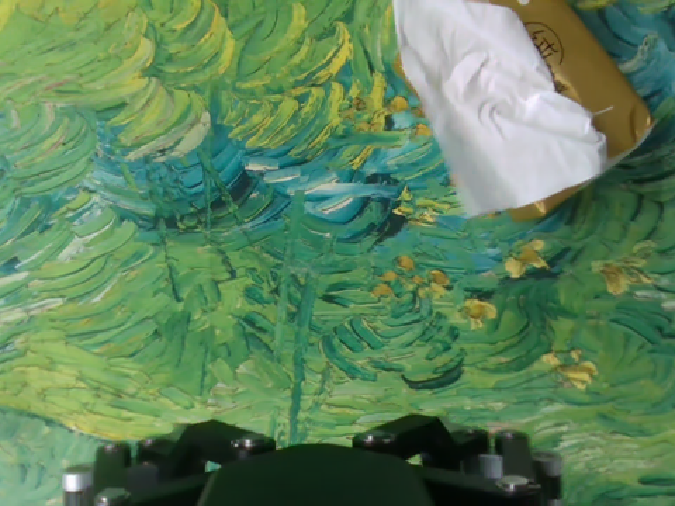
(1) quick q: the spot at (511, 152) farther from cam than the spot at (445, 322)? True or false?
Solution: false
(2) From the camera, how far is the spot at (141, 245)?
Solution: roughly 42.3 cm
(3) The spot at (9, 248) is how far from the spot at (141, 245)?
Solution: roughly 8.7 cm
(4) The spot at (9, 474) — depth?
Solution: roughly 42.0 cm
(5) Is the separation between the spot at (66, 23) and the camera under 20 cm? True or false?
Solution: false
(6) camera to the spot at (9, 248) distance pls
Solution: roughly 42.0 cm
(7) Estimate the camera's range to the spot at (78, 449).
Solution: roughly 42.2 cm
